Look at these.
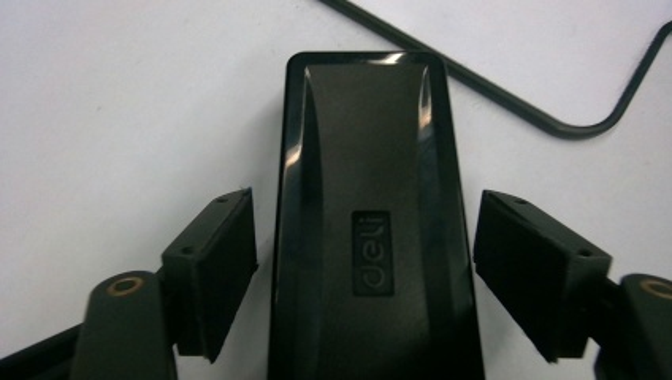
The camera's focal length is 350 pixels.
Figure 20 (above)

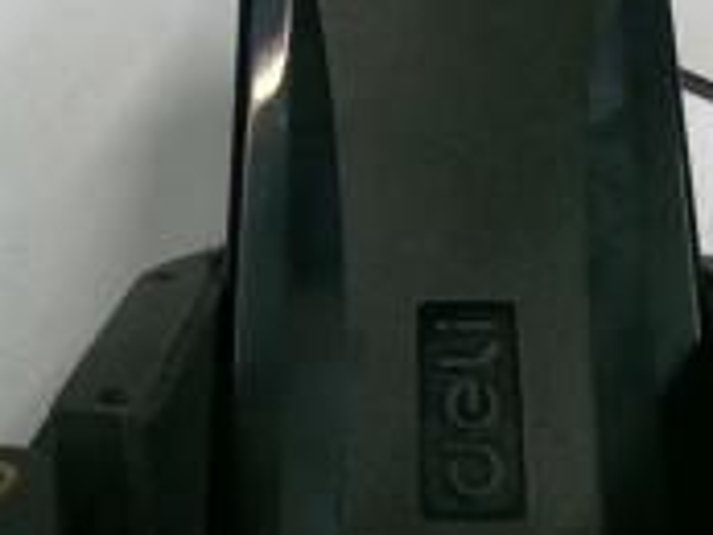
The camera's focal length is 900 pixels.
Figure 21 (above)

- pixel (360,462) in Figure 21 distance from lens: 7.8 cm
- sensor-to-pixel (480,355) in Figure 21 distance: 8.1 cm
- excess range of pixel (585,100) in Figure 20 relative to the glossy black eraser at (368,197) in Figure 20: 4.1 cm
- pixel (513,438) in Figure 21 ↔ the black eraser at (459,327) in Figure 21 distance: 1.1 cm
